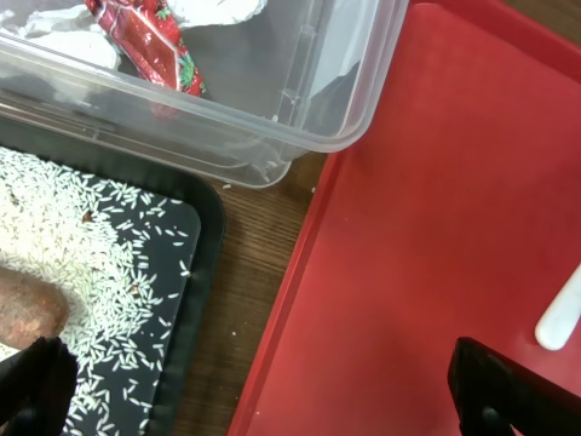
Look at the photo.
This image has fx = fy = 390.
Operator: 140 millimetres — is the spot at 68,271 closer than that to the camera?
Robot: No.
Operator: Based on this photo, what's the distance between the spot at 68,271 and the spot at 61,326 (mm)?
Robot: 36 millimetres.
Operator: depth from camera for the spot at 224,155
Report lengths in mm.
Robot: 236 millimetres.
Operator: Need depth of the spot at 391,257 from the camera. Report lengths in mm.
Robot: 271 millimetres.
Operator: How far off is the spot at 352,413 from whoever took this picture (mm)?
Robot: 255 millimetres.
